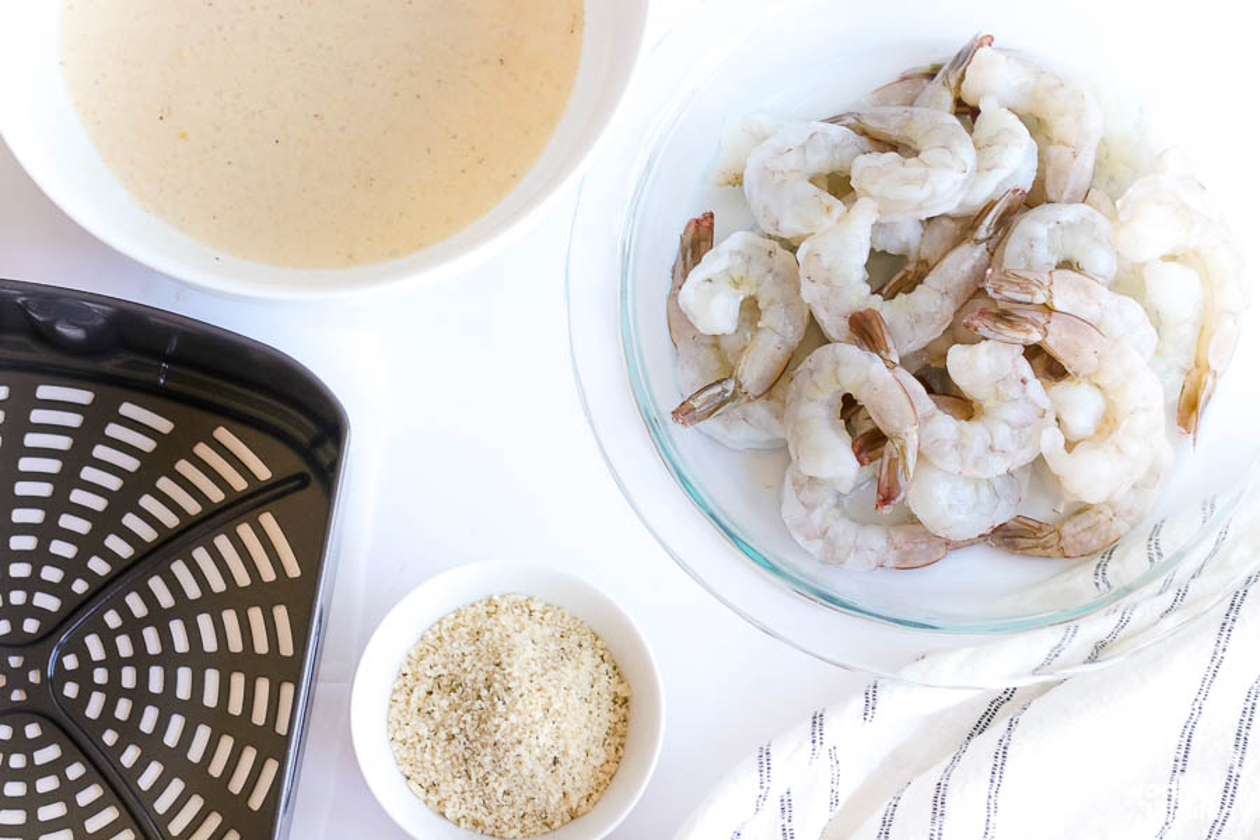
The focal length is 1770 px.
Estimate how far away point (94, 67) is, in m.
0.52
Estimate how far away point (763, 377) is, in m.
0.53
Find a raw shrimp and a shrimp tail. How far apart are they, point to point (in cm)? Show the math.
Raw shrimp: at (1194, 247), depth ≈ 53.2 cm
Shrimp tail: at (683, 268), depth ≈ 54.4 cm
Gap across the image ≈ 15.4 cm
Depth gap = 54.4 - 53.2 = 1.2 cm
Distance = √(gap across the image² + depth gap²) = √(15.4² + 1.2²) = 15.4 cm
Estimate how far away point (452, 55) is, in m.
0.53
